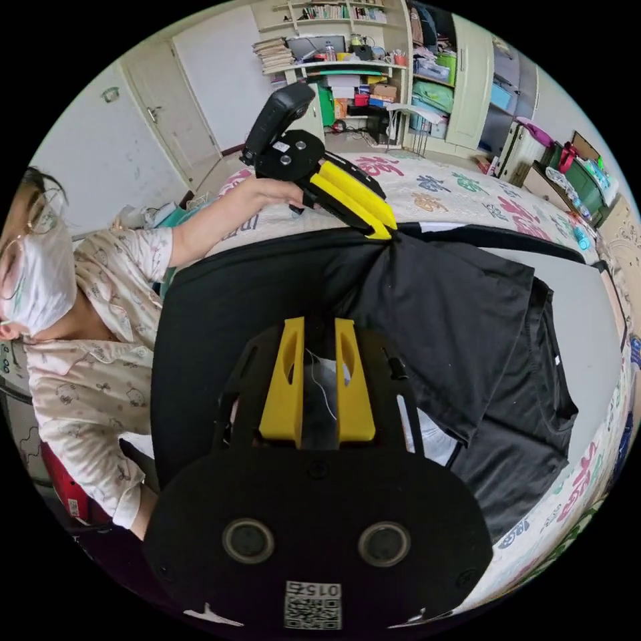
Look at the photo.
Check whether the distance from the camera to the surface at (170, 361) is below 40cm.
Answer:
yep
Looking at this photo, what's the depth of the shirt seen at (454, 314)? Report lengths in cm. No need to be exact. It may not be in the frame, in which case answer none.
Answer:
About 23cm from the camera.
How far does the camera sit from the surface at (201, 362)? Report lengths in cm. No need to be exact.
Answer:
Depth: 26cm.
